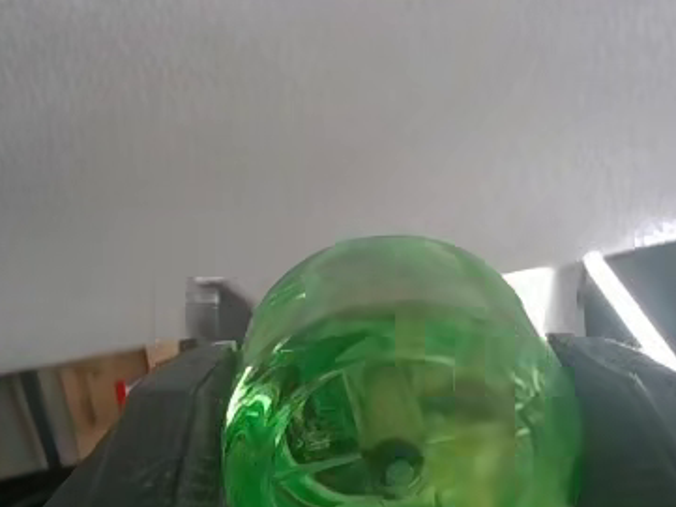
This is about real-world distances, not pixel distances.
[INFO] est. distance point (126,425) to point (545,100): 76.9 cm
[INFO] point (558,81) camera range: 77.6 cm
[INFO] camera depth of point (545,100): 78.4 cm
